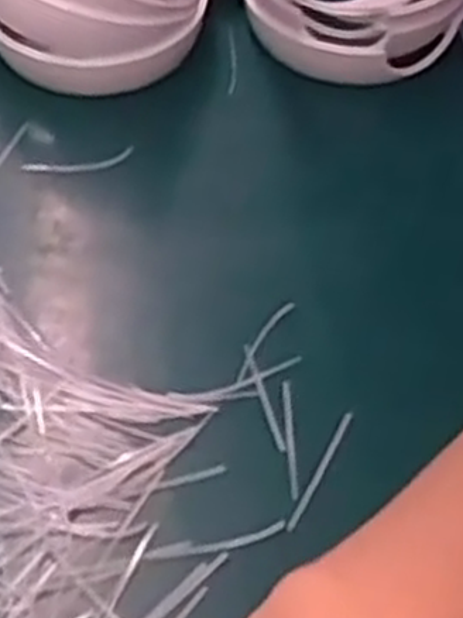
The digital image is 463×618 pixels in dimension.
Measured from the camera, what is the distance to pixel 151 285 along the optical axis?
0.470 metres

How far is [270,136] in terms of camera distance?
1.713ft

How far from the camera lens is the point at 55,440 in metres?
0.414

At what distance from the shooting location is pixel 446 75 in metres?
0.559

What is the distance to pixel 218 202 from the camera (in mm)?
497

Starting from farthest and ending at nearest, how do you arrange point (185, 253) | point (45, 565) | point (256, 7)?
1. point (256, 7)
2. point (185, 253)
3. point (45, 565)

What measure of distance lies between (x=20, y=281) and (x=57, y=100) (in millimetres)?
121

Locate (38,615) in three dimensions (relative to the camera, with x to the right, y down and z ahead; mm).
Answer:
(-66, 104, 373)

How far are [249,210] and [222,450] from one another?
0.416ft

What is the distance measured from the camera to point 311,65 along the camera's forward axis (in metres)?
0.546

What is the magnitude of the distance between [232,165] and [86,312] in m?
0.108

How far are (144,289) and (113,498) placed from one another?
10.2 cm

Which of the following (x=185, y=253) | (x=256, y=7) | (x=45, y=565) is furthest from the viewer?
(x=256, y=7)

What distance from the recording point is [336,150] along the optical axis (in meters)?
0.520

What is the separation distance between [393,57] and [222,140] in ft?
0.325

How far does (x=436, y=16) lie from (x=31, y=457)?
28.8 cm

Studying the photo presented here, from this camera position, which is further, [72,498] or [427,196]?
[427,196]

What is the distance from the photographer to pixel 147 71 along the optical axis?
530mm

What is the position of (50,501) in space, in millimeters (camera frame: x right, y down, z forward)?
(-67, 70, 399)

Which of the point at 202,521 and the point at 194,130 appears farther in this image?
the point at 194,130

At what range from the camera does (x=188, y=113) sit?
53.2cm

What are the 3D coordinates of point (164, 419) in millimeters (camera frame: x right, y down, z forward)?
(-26, 43, 423)

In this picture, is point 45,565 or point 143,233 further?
point 143,233
